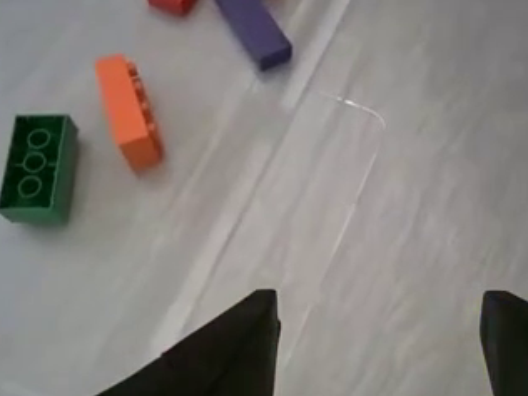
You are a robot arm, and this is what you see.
- From the camera's view, is it untrue that the green brick at <35, 167> is not to the right of the orange brick at <127, 111>?
= no
- Is the orange brick at <127, 111>'s center x pixel coordinate greater than the green brick at <35, 167>'s?
= yes
